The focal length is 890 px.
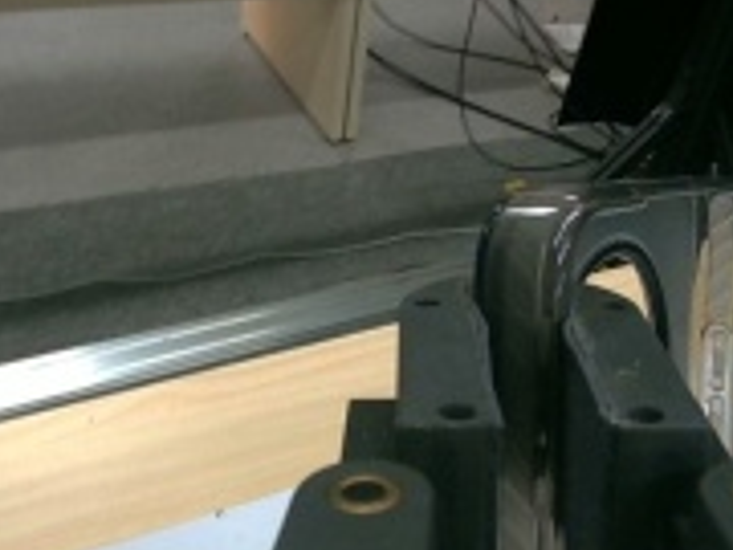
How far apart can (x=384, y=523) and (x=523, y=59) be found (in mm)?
2314

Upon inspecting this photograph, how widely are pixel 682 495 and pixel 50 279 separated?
4.987 ft

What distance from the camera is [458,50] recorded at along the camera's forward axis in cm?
228.3

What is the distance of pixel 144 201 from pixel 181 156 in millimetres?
172

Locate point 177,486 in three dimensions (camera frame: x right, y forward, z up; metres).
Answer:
(-0.086, 0.411, -0.097)

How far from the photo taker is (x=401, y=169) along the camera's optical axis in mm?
1837

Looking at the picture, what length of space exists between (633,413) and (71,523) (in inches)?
14.21

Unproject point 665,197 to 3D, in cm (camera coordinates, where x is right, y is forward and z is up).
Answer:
(4.4, 12.7, 1.1)

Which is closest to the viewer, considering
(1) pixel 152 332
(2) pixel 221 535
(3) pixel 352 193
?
(2) pixel 221 535

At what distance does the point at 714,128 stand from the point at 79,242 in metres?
1.118

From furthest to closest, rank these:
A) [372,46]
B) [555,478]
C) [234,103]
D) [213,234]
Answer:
[372,46]
[234,103]
[213,234]
[555,478]

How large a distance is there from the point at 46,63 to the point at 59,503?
6.062ft

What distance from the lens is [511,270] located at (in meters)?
0.109

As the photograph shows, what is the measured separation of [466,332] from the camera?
0.323 ft

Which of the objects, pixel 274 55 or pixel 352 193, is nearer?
pixel 352 193

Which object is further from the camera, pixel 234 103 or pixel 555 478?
pixel 234 103

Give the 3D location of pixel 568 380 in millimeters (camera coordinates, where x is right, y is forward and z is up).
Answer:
(21, 92, -11)

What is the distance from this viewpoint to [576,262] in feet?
0.353

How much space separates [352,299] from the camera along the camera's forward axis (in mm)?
1520

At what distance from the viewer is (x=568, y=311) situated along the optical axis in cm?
10.2

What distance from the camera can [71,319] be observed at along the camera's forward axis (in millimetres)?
1431

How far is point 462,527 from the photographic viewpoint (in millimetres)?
79
